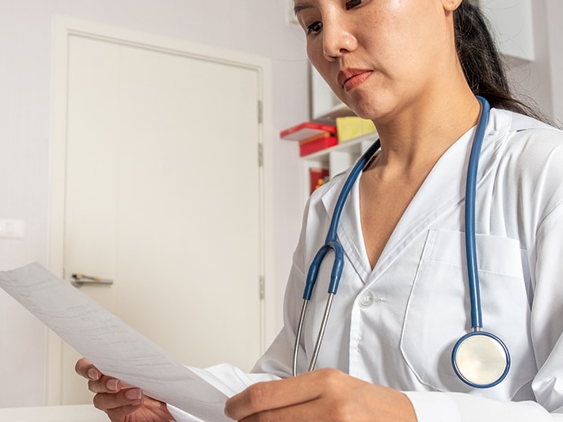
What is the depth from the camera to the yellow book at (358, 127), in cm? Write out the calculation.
Edge pixels: (336, 133), (374, 124)
Actual size across the view ≈ 19.0 cm
Apparent size = √((374 - 336)² + (133 - 124)²) = 39 px
Focal length ≈ 740 px
Depth = focal length × actual size / apparent size = 740 × 19.0 / 39 = 360.5 cm
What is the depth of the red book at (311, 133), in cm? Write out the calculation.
Edge pixels: (279, 136), (334, 125)
Actual size across the view ≈ 29.3 cm
Apparent size = √((334 - 279)² + (136 - 125)²) = 56 px
Depth = focal length × actual size / apparent size = 740 × 29.3 / 56 = 387.2 cm
